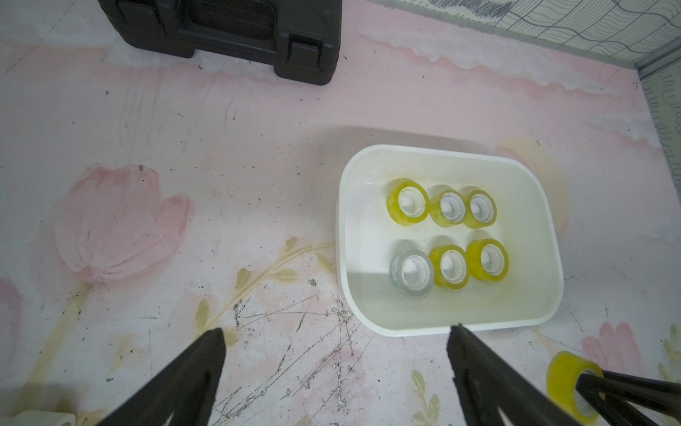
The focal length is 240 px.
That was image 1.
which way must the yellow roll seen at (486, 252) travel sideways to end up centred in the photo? Left
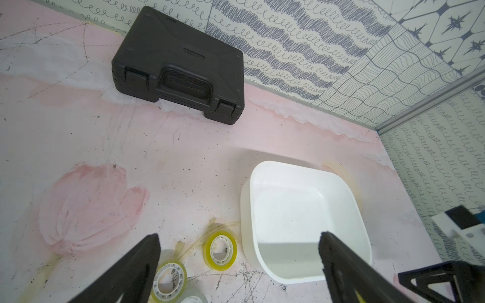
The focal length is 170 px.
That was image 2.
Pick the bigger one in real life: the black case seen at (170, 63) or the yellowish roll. The black case
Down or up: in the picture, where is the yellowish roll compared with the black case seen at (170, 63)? Down
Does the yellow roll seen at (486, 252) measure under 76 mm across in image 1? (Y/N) Y
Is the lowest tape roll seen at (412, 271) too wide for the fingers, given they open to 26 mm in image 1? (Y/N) Y
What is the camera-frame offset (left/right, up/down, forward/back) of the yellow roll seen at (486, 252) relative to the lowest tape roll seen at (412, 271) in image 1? Right: 105 mm, up: 16 mm, forward: 31 mm
